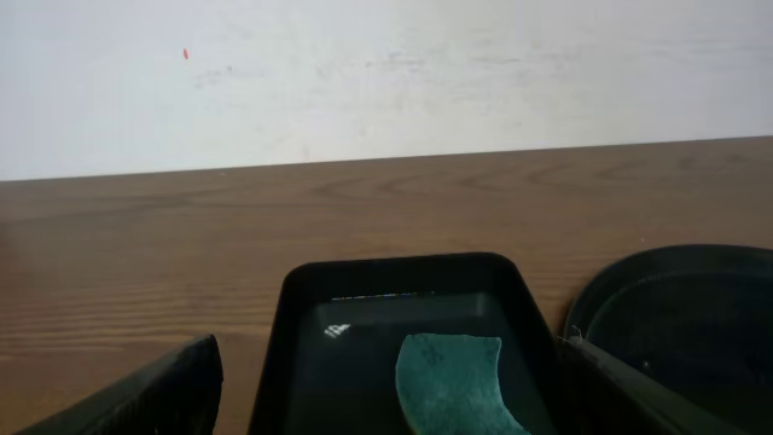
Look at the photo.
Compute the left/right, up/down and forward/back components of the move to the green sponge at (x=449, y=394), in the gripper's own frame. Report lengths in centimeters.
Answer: Right by 3.8cm; down by 12.9cm; forward by 9.6cm.
